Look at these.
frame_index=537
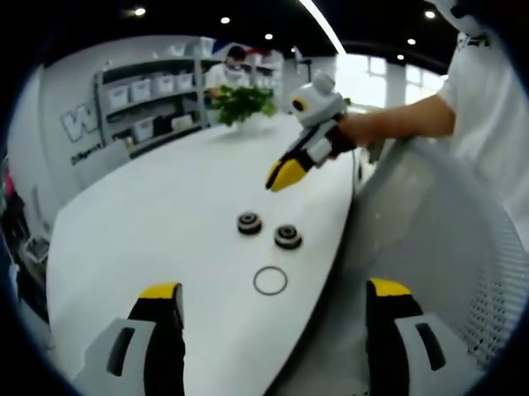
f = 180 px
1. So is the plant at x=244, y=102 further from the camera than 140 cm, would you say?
nope
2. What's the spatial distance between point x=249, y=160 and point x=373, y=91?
495.7 cm
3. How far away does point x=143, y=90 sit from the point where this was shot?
134.5 cm
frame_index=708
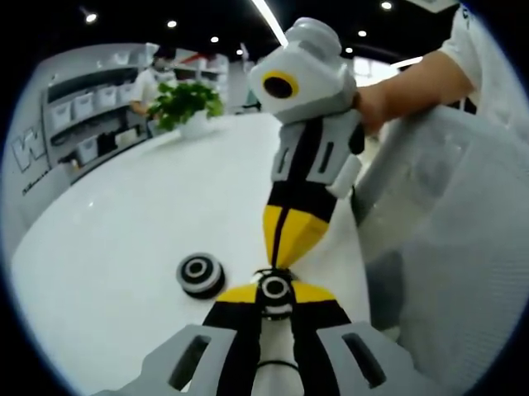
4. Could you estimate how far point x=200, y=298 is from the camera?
12.9 cm
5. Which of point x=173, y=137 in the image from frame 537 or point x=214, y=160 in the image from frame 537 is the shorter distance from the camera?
point x=214, y=160 in the image from frame 537
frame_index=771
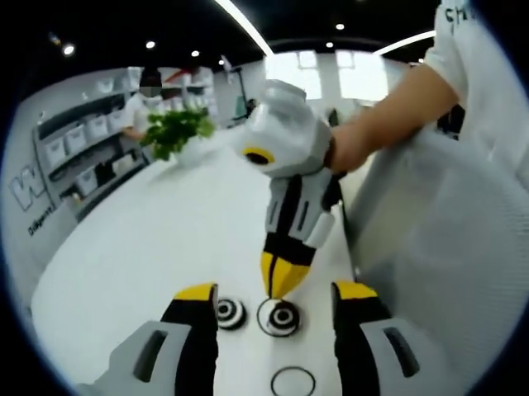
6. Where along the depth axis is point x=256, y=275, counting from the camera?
23.0 cm
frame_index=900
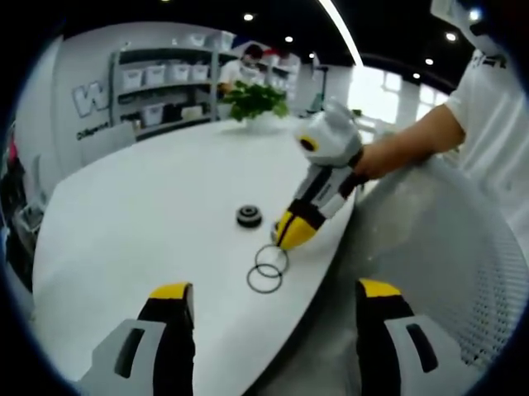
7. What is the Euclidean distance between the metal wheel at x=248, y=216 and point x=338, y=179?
15.1 cm
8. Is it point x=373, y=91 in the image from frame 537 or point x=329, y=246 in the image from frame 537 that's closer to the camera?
point x=329, y=246 in the image from frame 537
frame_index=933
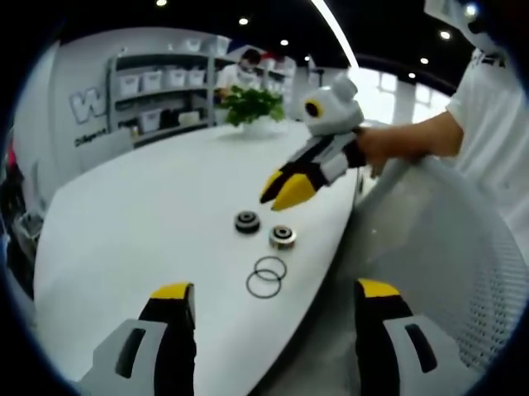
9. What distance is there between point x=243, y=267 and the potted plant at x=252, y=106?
81.2 cm
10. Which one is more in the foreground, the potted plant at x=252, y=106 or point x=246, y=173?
point x=246, y=173
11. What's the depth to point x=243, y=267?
22.8 cm
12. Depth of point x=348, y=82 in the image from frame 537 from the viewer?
369.6 cm
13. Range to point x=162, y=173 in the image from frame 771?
78.3 cm
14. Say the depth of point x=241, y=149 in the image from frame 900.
63.6 cm
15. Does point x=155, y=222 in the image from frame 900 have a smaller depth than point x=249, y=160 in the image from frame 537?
yep
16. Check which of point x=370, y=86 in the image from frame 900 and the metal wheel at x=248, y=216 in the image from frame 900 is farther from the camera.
point x=370, y=86 in the image from frame 900
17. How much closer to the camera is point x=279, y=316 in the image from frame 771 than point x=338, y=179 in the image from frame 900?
4.4 cm
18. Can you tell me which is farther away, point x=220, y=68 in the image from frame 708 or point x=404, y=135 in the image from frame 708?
point x=220, y=68 in the image from frame 708
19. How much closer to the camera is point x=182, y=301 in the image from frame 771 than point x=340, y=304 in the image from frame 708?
4.5 cm
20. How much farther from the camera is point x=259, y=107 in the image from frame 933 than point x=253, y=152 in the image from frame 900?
18.2 cm
